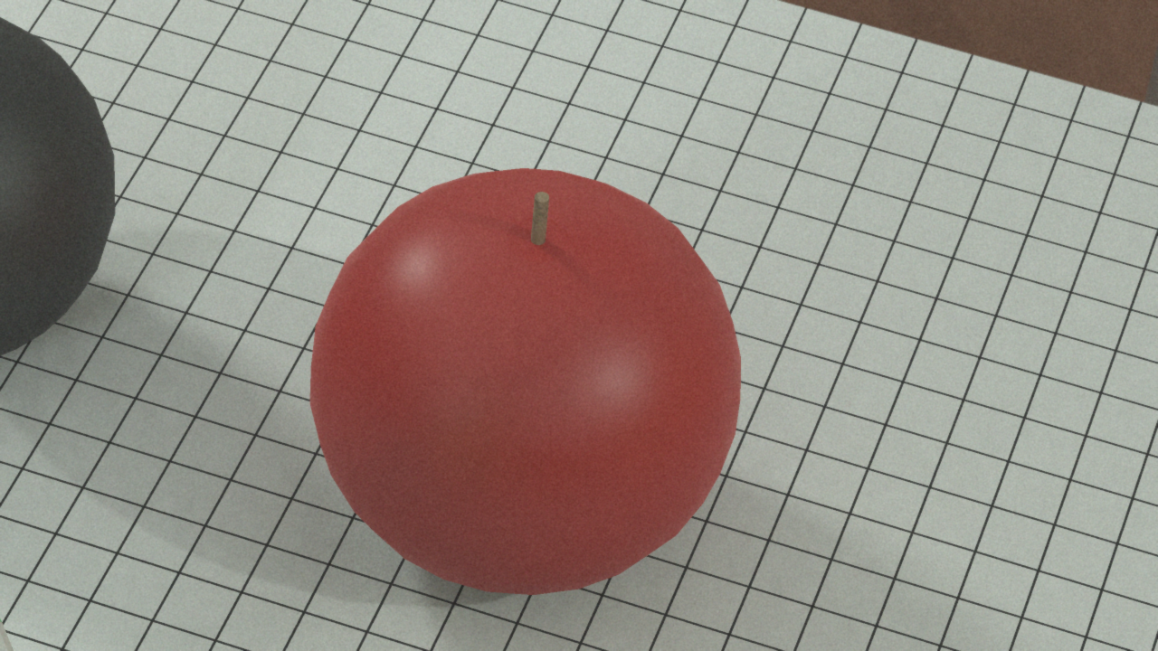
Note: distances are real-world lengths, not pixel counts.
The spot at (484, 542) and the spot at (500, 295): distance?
approx 4.3 cm
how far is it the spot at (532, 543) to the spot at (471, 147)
Just about 13.8 cm.
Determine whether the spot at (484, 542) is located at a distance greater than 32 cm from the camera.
yep
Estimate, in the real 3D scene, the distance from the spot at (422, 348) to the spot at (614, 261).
Somewhere around 3.6 cm.
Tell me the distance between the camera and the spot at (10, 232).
Around 70.8 cm.
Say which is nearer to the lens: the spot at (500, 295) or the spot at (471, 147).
Closer: the spot at (500, 295)
